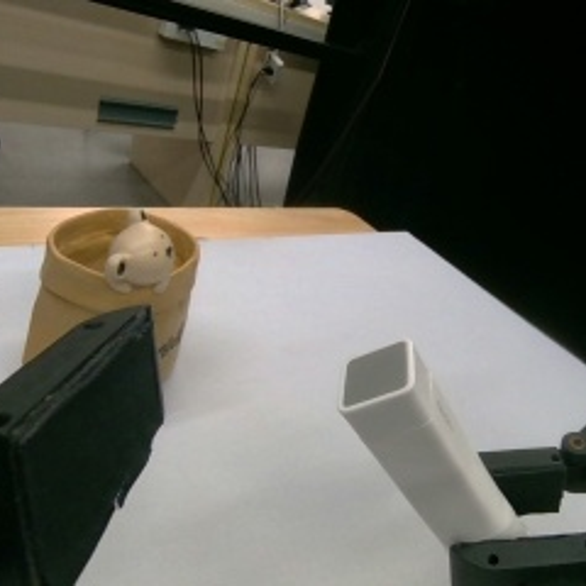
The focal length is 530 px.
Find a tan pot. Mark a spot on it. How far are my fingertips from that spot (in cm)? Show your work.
Where the fingertips would meet: at (392, 323), depth ≈ 11.2 cm
Tan pot: at (76, 299), depth ≈ 23.2 cm
Ahead = object depth − fingertip depth = 23.2 − 11.2 = 12.0 cm
Right of the fingertips ≈ -12.8 cm
Down from the fingertips ≈ -0.4 cm
Distance = √(ahead² + right² + down²) = √(12.0² + (-12.8)² + (-0.4)²) = 17.5 cm
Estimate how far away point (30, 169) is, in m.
1.745
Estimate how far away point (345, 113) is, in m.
1.415
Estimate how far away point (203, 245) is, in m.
0.441
